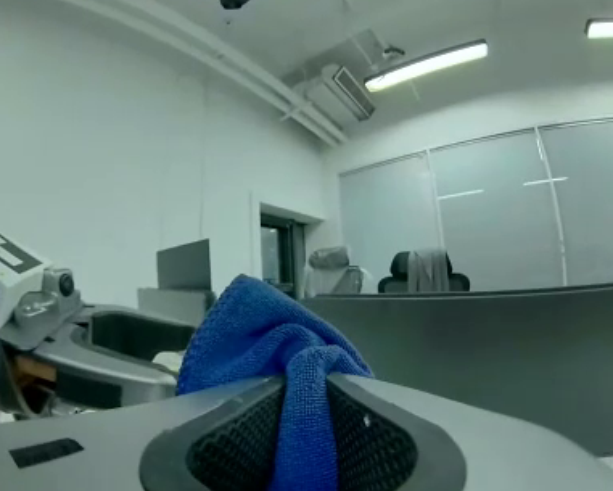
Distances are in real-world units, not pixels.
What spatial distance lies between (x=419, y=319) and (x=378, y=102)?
3228 millimetres

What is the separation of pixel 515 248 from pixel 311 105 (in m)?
2.475

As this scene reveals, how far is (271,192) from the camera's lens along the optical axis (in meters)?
2.440

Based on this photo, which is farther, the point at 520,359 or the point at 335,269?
the point at 335,269

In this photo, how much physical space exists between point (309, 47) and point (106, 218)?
2.564 m

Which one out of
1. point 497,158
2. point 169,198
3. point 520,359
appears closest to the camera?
point 520,359

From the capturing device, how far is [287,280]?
117.68 inches

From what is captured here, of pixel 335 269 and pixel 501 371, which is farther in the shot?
pixel 335 269

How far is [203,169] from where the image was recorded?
1.839 m

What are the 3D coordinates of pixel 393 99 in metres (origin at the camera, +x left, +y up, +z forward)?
(-1.075, 1.822, 2.685)

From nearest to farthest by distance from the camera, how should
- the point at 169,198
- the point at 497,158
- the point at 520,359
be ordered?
the point at 520,359 → the point at 169,198 → the point at 497,158

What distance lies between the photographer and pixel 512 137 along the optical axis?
188.8cm

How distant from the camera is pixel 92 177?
1177mm

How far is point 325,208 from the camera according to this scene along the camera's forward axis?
3207mm

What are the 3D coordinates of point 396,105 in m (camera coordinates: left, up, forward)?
(-1.098, 1.718, 2.661)

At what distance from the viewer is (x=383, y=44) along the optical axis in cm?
227.5

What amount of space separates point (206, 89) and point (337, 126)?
1715 millimetres

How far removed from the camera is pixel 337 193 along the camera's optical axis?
3120 millimetres

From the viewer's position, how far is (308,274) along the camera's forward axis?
1768 mm

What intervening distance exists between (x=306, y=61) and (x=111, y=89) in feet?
6.887

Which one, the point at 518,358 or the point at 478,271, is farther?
the point at 478,271

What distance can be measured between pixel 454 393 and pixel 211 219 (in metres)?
1.897

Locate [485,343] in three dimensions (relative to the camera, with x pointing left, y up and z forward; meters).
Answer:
(-0.243, -0.131, 0.272)
